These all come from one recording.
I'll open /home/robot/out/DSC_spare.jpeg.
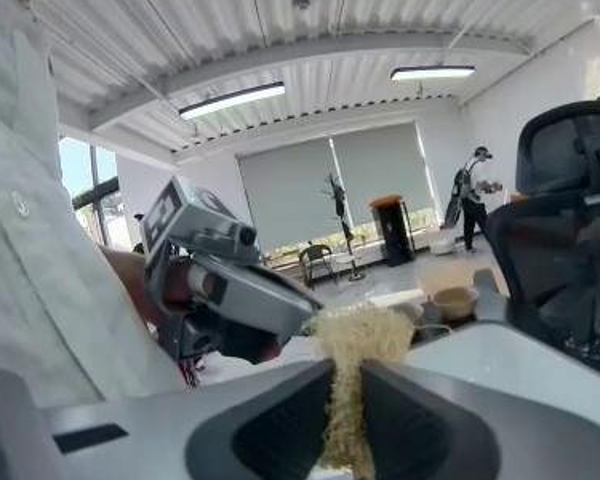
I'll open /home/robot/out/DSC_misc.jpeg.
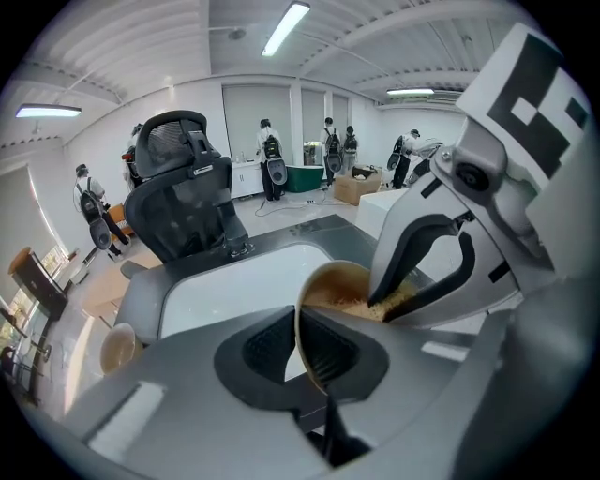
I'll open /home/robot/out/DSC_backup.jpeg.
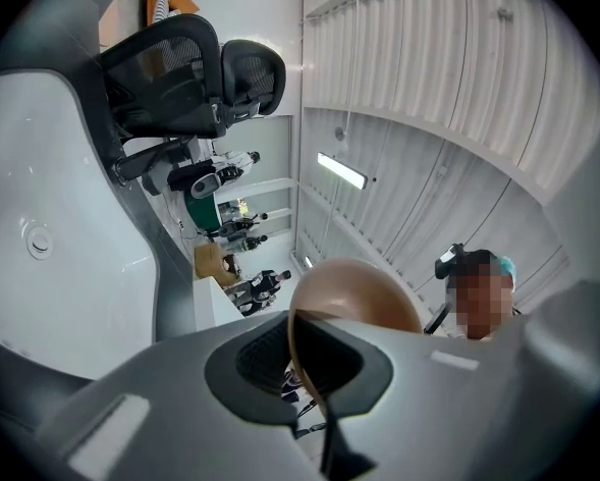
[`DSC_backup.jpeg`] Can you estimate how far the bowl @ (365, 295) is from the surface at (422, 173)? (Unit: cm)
192 centimeters.
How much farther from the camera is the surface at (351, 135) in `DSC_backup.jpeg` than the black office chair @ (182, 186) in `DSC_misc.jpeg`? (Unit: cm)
167 centimeters.
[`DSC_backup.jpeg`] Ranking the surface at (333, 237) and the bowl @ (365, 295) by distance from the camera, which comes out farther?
The surface at (333, 237).
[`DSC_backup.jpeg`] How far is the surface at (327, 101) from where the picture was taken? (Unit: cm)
213 centimeters.
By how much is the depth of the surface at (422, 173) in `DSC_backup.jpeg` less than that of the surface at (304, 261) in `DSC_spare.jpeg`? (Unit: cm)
261 centimeters.
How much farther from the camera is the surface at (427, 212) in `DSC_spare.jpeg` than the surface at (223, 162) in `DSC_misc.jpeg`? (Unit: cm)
324 centimeters.
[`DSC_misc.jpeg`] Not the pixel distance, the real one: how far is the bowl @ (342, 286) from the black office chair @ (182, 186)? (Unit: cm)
52 centimeters.
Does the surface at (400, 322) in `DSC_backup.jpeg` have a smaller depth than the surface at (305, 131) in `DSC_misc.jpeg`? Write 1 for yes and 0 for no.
1
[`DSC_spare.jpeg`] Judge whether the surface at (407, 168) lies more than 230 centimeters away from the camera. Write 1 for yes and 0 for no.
1
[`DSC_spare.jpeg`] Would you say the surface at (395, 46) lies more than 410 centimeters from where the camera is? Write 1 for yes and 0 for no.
0
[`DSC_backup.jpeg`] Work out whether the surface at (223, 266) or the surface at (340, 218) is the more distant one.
The surface at (340, 218).
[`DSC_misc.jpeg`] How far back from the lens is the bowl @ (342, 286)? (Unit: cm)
14 centimeters.
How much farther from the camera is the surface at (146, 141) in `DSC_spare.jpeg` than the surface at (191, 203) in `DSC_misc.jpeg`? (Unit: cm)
283 centimeters.
